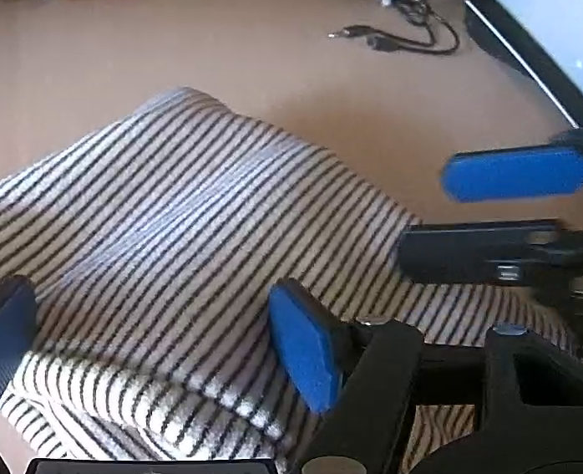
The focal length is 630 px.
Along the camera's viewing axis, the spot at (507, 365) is 9 centimeters out.
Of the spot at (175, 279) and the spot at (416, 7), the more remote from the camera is the spot at (416, 7).
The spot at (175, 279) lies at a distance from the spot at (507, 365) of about 10 centimeters.
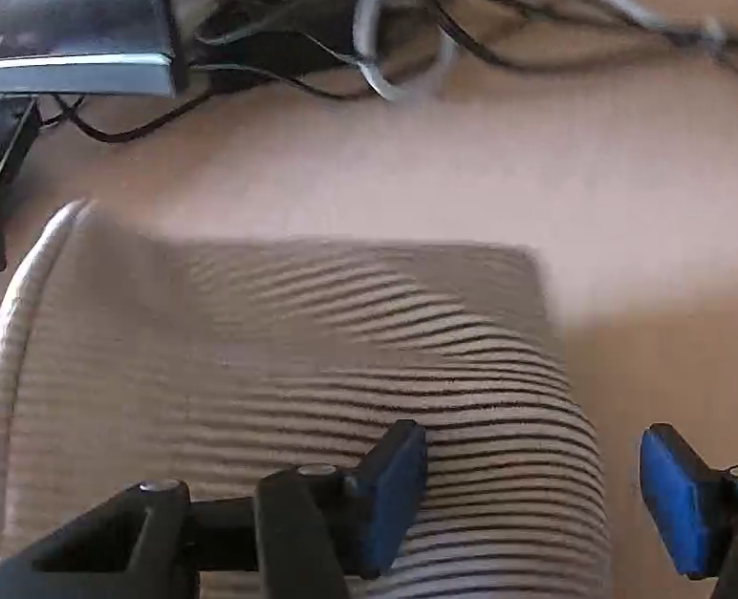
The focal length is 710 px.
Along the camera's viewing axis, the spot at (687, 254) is 26 centimeters out.
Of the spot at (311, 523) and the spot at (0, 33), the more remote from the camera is the spot at (0, 33).
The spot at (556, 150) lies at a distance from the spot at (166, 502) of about 28 centimeters.
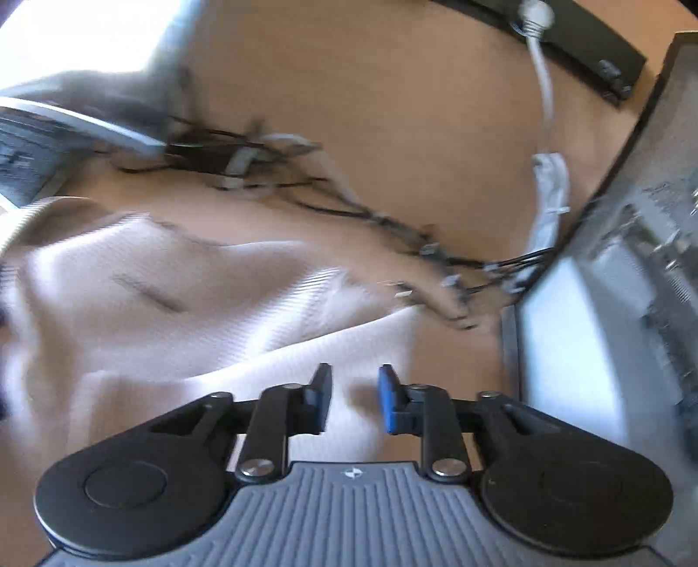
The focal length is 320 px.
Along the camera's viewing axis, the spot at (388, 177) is 38 centimeters out.
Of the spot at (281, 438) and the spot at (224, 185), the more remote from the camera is the spot at (224, 185).
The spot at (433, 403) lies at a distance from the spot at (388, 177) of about 34 centimeters.
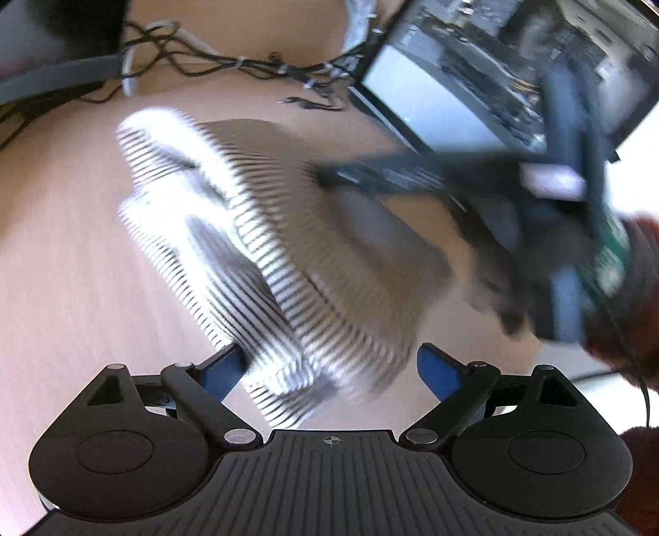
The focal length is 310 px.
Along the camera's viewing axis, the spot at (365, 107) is 45 centimeters out.
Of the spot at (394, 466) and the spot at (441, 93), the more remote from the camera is the spot at (441, 93).
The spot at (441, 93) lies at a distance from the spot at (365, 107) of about 14 centimeters.
